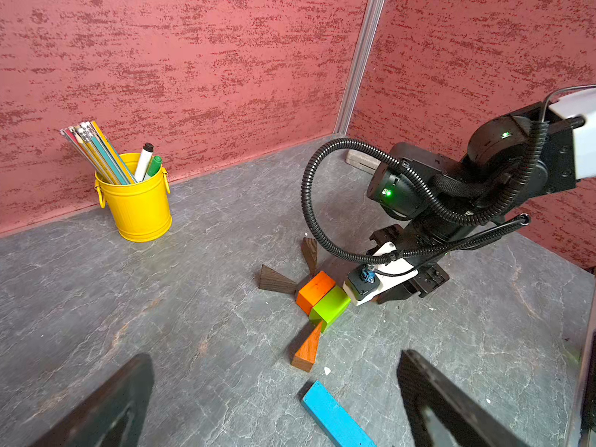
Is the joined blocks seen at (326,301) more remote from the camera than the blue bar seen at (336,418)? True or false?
true
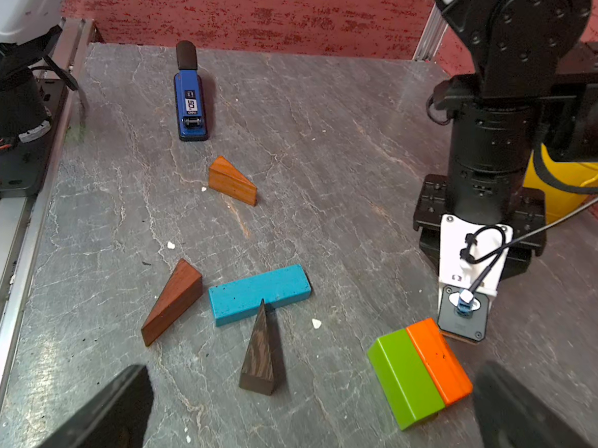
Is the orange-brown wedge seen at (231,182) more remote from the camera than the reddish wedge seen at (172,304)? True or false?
true
